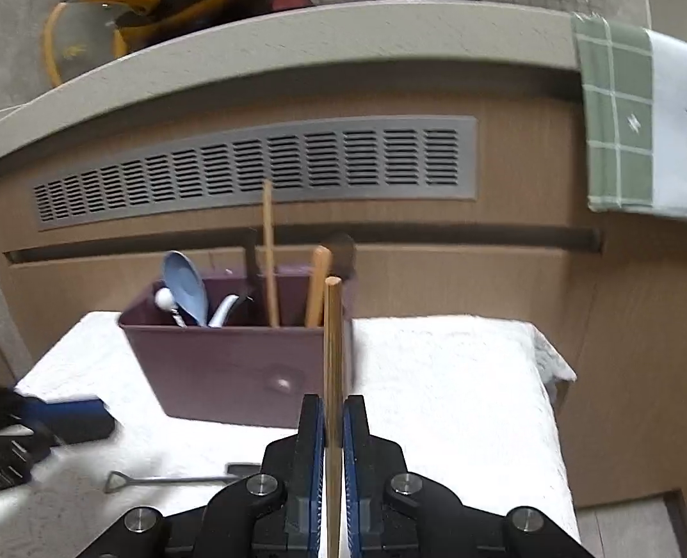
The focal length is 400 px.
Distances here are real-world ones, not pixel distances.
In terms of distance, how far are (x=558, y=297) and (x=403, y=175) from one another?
0.22 metres

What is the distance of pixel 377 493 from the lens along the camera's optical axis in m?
0.08

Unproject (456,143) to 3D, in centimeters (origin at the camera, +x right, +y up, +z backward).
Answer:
(10.5, 12.7, -34.2)

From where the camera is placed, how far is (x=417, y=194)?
37.0 cm

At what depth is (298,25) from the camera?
291mm

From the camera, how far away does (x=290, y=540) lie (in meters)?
0.07

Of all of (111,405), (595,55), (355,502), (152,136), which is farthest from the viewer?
(152,136)

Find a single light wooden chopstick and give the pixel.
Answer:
(333,358)

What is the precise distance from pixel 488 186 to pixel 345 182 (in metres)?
0.14

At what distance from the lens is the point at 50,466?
0.26m

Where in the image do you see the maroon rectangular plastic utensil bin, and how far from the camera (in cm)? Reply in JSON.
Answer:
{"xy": [233, 371], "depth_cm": 28.1}

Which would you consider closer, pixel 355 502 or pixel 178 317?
pixel 355 502

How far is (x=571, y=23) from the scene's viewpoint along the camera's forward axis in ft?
0.81

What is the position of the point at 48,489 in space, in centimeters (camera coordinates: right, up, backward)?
(-25.9, -17.9, -23.5)

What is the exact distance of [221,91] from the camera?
1.153ft

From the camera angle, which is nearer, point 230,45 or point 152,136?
point 230,45

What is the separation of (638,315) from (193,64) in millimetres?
558

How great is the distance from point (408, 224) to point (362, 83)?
148 millimetres

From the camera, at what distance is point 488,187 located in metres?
0.35
